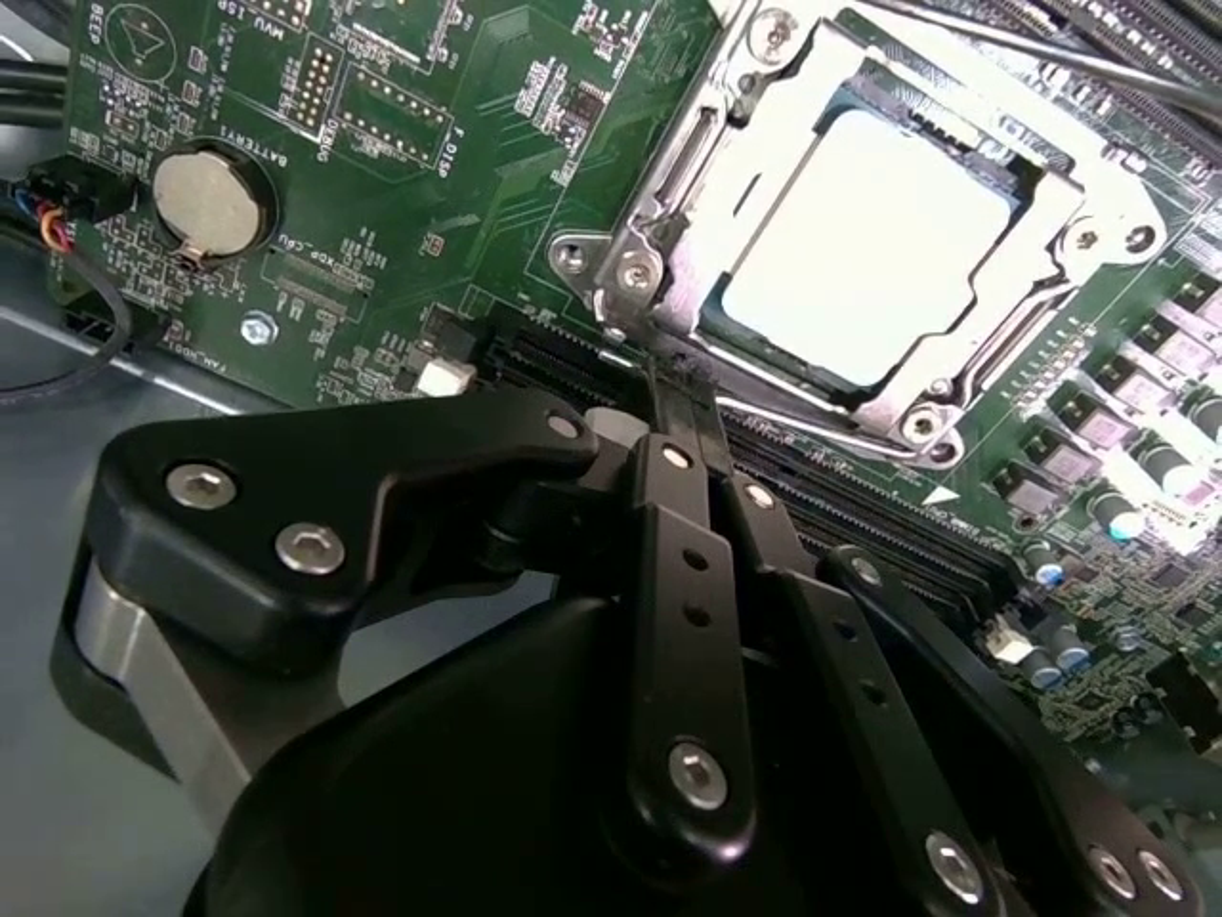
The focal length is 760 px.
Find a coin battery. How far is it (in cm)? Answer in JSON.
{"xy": [203, 203], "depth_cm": 14.2}
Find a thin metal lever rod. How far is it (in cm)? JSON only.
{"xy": [1043, 52], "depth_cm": 12.6}
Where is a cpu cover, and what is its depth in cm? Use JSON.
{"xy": [674, 184], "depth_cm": 13.7}
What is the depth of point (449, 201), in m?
0.146
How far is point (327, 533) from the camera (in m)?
0.074
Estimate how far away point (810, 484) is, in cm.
17.5
